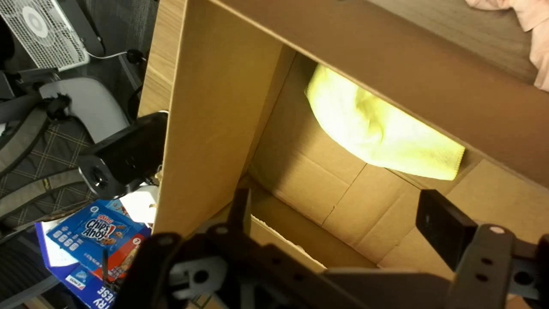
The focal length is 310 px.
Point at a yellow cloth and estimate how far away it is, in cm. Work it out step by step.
Location: (378, 132)
Endpoints: (306, 91), (454, 177)
Apparent size = sqrt((454 - 306)**2 + (177 - 91)**2) = 171 px
True size ~ 21.5 cm
Distance from the camera = focal length * true size / apparent size = 310 * 21.5 / 171 = 39.0 cm
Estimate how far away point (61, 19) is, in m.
1.571
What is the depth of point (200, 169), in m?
0.358
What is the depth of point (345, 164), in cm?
49.6
